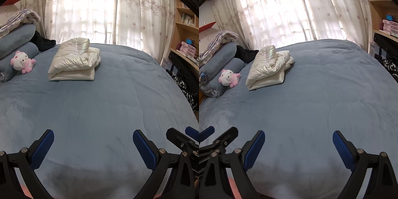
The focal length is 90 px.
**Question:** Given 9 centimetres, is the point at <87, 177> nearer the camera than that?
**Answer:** no

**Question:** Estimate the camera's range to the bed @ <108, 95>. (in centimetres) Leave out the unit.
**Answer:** 43.7

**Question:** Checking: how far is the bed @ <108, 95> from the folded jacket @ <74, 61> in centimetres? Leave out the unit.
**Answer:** 23.8

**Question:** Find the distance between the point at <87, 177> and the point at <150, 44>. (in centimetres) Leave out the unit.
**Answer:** 167.8

